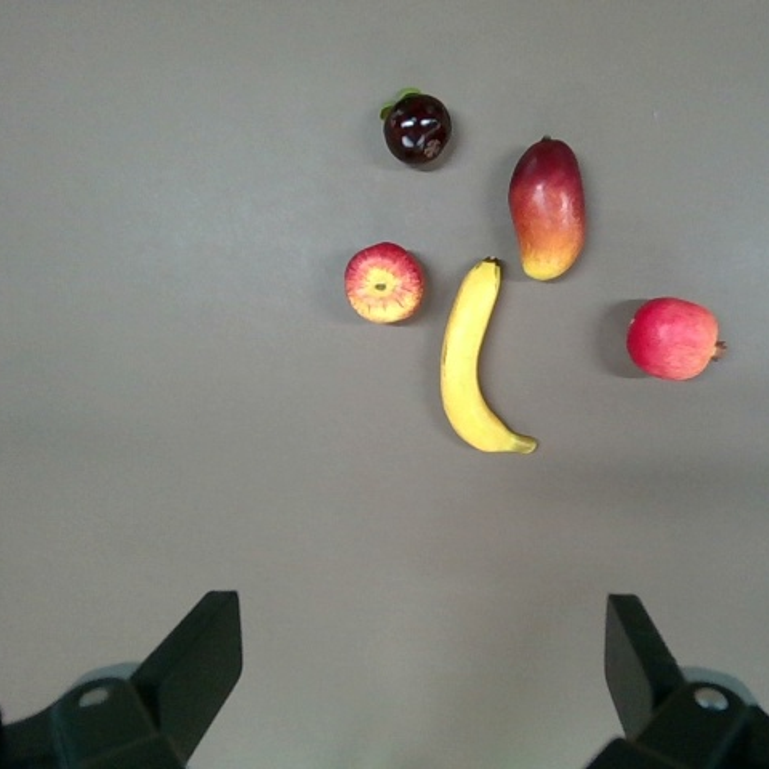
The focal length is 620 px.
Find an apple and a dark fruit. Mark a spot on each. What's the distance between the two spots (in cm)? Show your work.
Apple: pixel (383, 279), depth ≈ 54.8 cm
Dark fruit: pixel (418, 124), depth ≈ 54.2 cm
Gap across the image ≈ 13.9 cm
Depth gap = 54.8 − 54.2 = 0.6 cm
Total distance = √(gap across the image² + depth gap²) = √(13.9² + 0.6²) = 13.9 cm
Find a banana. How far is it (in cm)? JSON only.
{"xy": [468, 412], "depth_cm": 59.2}
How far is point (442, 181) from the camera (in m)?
0.595
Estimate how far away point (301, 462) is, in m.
0.643
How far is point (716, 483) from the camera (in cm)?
62.7
